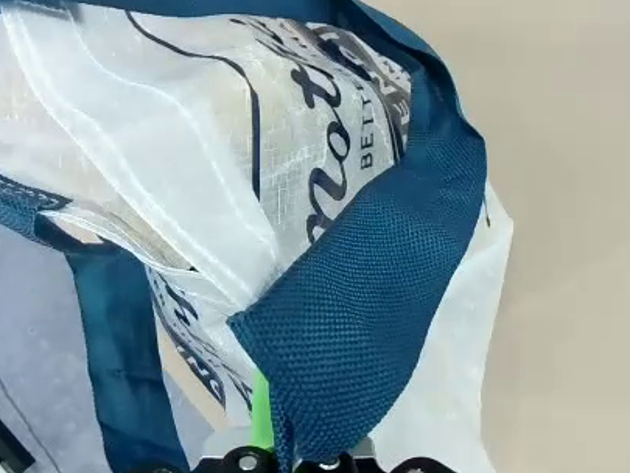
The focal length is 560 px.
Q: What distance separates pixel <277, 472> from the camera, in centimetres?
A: about 10.8 centimetres
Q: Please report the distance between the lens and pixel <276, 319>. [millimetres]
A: about 114 millimetres
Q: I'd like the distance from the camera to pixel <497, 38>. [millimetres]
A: about 332 millimetres
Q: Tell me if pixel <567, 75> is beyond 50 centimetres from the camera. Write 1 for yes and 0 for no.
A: 0
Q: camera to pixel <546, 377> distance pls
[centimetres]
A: about 37.8 centimetres
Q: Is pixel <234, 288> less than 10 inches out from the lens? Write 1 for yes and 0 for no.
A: 1
